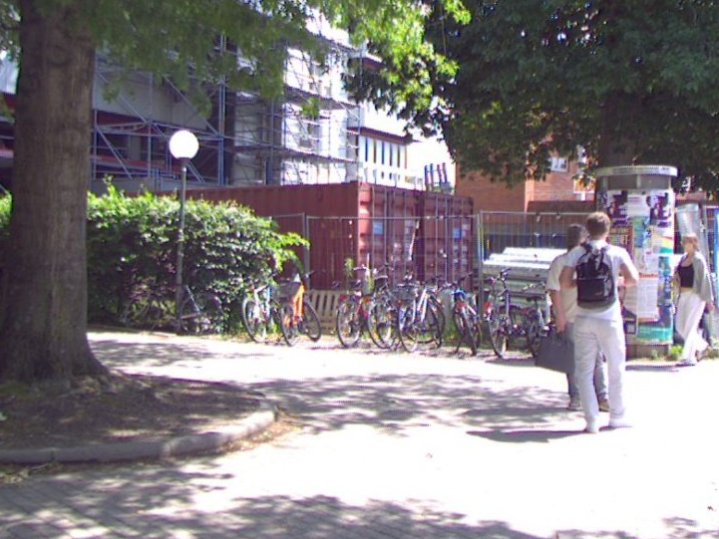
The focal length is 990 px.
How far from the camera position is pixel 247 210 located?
16.5 m

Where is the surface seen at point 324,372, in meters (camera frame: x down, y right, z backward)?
(1.12, -0.40, -11.17)

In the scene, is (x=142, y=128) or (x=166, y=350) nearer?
(x=166, y=350)

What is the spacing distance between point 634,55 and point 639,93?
3.51 feet

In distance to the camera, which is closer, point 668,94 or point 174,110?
point 668,94

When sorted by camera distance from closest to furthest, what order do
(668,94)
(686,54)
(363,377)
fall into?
(363,377), (686,54), (668,94)

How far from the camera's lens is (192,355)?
12417mm

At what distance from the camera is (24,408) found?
677 cm

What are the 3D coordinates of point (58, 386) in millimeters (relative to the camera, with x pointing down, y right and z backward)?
(842, -2266, -7375)

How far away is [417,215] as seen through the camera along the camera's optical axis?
1963cm

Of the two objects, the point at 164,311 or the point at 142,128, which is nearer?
the point at 164,311

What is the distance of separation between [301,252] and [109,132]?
1203 centimetres

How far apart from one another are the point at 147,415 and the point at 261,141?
29244 millimetres

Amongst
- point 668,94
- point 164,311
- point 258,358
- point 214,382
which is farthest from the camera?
point 668,94

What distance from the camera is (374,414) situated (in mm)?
8359

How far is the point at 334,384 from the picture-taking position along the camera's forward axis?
392 inches

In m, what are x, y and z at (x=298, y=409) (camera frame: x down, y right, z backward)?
(1.15, -0.53, -8.40)

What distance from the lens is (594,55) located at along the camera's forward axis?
79.1 feet

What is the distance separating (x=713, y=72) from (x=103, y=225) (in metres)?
14.4

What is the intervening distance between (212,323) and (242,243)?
1380 mm

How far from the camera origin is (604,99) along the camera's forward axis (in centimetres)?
2614

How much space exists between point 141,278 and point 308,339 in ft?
11.6

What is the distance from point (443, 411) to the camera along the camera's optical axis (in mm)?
8770
